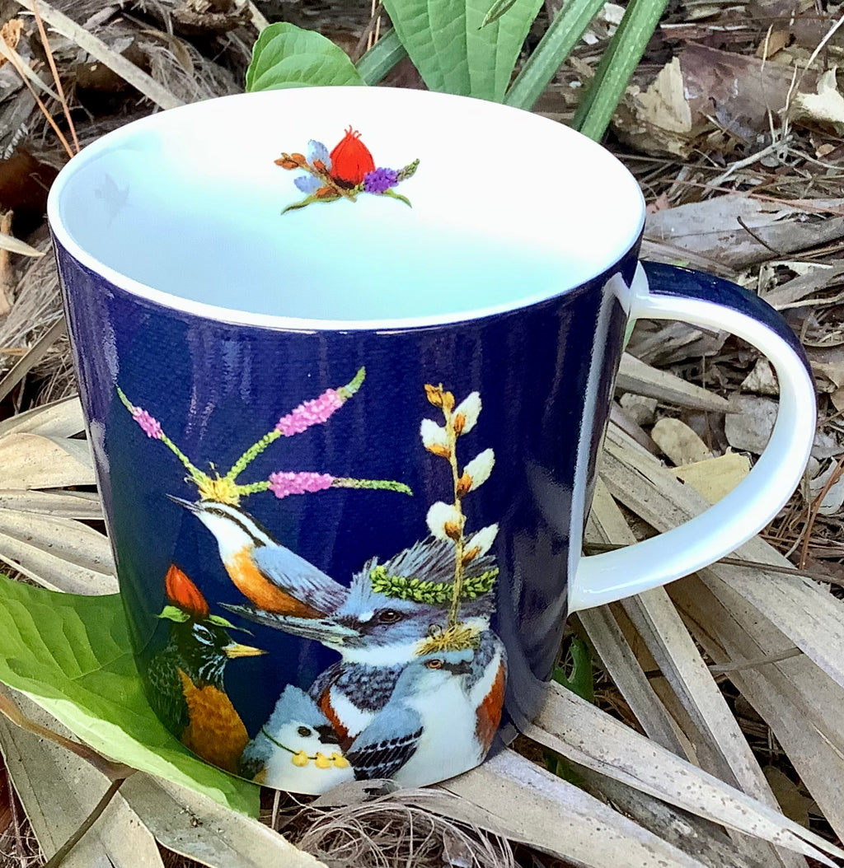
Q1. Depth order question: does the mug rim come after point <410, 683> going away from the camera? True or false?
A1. false

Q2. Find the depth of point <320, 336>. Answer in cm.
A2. approximately 22.3 centimetres

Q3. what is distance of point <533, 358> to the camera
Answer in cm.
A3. approximately 23.4 centimetres

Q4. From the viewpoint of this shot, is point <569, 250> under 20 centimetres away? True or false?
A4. false

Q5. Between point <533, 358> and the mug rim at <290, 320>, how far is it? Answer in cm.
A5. approximately 3.7 centimetres

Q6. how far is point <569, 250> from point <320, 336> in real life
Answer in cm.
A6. approximately 8.7 centimetres

